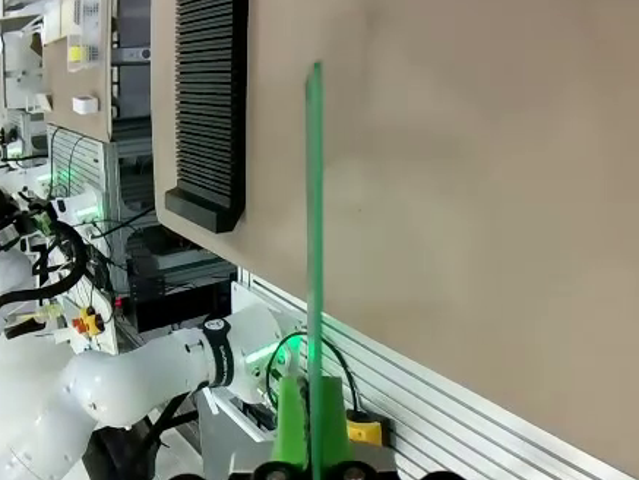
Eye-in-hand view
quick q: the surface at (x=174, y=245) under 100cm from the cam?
no
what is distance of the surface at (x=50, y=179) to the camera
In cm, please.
about 246.0cm
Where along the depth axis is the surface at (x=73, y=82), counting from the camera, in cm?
about 190.8cm
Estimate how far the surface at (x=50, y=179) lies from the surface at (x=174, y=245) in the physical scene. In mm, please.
about 795mm
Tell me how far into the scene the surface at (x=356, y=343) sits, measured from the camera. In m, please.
about 0.838m
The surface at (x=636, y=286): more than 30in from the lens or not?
no
